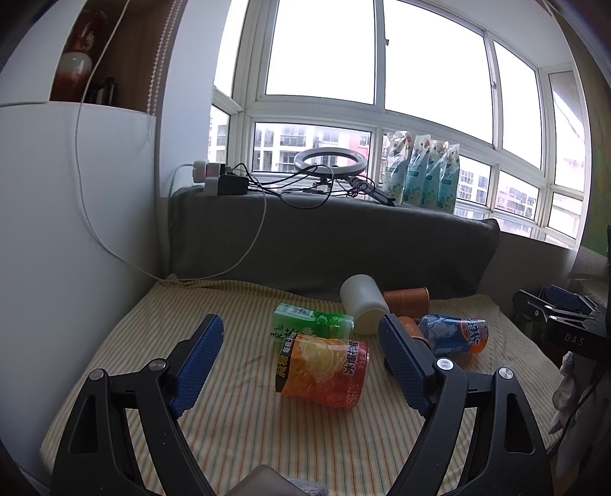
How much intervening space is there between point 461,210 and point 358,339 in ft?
4.24

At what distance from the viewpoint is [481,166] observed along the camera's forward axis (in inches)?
44.47

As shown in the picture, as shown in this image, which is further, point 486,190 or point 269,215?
point 486,190

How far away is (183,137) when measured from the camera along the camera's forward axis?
0.53 metres

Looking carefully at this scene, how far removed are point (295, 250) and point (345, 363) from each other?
11.76 inches

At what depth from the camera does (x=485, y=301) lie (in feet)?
1.49

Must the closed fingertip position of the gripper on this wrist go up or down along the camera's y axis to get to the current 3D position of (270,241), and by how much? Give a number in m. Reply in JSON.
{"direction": "up", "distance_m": 0.059}

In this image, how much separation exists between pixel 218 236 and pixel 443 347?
0.47 m

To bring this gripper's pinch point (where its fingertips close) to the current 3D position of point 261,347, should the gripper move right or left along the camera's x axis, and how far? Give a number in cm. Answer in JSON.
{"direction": "left", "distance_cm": 6.0}

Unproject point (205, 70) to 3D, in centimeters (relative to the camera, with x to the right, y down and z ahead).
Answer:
(-30.3, -58.1, 52.7)

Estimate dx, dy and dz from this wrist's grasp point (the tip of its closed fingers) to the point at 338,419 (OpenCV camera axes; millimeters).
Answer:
(43, 158, 90)

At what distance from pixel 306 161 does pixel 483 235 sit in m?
0.64

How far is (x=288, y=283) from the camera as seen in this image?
503mm

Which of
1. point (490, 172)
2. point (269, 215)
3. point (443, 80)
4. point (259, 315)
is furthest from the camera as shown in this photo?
point (490, 172)

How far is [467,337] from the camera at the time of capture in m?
0.29

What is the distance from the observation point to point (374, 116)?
3.450 ft

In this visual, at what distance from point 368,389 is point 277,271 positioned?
1.005 feet

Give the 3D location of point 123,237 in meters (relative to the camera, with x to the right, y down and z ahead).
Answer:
(-0.356, -0.032, 0.371)

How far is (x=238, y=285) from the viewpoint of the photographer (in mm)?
487

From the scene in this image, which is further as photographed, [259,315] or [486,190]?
[486,190]

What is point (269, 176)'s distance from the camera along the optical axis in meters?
1.16

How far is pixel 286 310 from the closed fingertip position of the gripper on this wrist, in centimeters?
21.4

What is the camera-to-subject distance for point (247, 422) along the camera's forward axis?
208 millimetres

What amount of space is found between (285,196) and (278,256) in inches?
4.93

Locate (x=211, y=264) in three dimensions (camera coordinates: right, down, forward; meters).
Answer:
(-0.201, 0.024, 0.497)

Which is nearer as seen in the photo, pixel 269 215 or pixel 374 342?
pixel 374 342

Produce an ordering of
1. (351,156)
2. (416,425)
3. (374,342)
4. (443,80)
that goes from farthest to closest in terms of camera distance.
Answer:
(443,80)
(351,156)
(374,342)
(416,425)
